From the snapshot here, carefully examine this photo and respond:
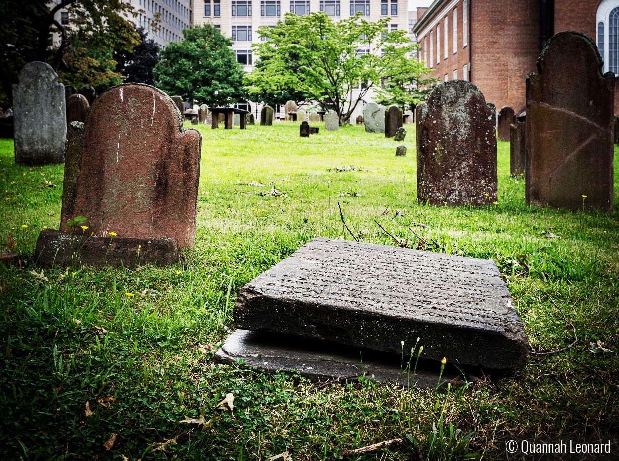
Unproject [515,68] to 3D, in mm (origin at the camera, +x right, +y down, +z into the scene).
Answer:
(13296, -10455, 33312)

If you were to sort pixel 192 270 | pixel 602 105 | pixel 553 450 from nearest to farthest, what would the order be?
pixel 553 450, pixel 192 270, pixel 602 105

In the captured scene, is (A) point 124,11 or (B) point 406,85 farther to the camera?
(B) point 406,85

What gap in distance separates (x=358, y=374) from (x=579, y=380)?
106cm

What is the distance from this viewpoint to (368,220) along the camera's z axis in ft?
18.2

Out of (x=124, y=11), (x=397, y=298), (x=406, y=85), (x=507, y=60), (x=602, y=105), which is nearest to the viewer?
(x=397, y=298)

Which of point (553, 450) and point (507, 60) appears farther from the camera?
point (507, 60)

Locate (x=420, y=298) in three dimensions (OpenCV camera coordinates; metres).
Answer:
(0.59, 0.36, 2.74)

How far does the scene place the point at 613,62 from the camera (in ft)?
103

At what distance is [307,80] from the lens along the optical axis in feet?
92.7

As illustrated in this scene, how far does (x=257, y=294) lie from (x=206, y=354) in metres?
0.42

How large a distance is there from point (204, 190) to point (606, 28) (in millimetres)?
33277

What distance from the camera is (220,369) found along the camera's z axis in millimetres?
2537

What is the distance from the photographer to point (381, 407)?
2244 millimetres

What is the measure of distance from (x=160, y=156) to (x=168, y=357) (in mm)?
1971

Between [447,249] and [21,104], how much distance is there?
30.6 ft

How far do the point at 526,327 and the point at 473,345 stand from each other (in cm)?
81

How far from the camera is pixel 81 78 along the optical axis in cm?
2481

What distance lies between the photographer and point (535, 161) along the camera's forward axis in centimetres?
668

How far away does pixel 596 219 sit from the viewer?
19.7 ft

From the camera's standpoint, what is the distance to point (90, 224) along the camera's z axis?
4168 millimetres

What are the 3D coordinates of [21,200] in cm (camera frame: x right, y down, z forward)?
(-363, -38, 652)

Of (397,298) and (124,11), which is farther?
(124,11)
